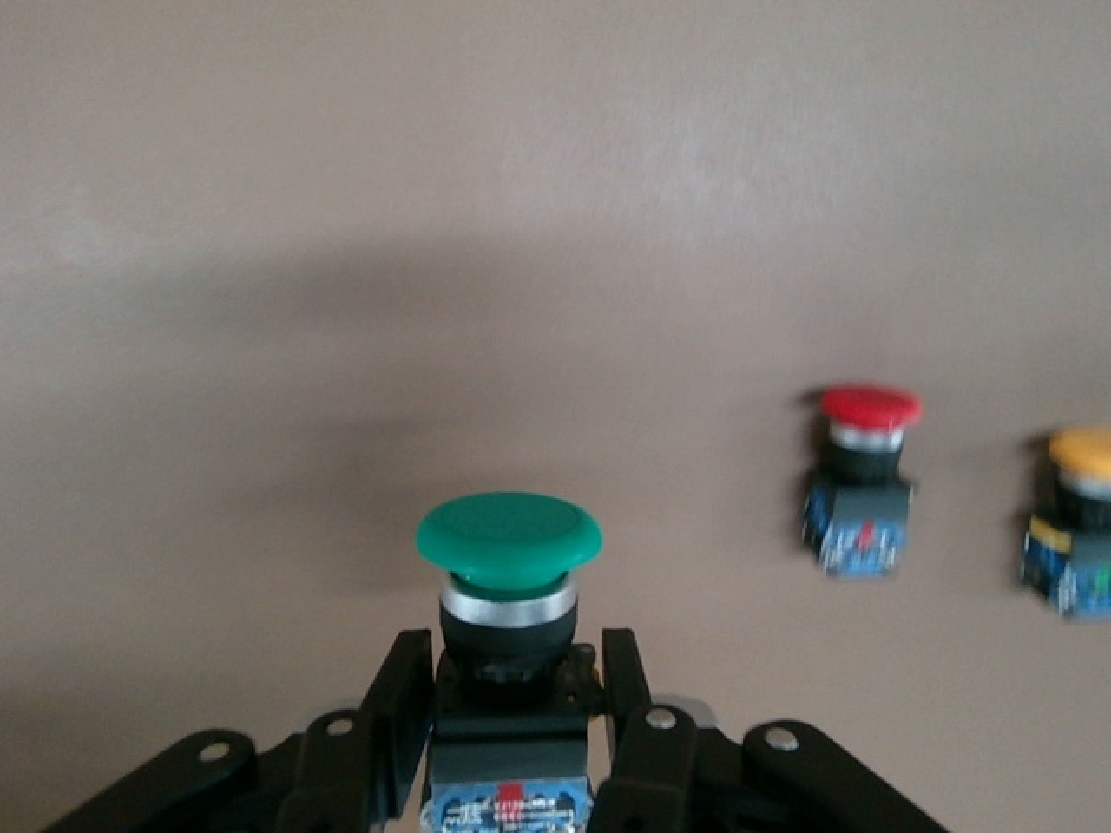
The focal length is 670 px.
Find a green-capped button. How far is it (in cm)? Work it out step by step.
Position in the image: (507, 542)
Endpoints: (417, 543), (601, 543)
Size in pixels = 601 - 417 = 184 px
True size: about 3.7 cm
Distance = focal length * true size / size in pixels = 670 * 3.7 / 184 = 13.5 cm
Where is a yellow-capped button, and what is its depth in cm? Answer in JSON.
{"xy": [1078, 450], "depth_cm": 28.0}
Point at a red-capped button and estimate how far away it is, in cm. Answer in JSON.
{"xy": [861, 406], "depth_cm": 27.1}
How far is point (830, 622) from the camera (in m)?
0.32
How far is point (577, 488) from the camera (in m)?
0.30
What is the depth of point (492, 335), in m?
0.28
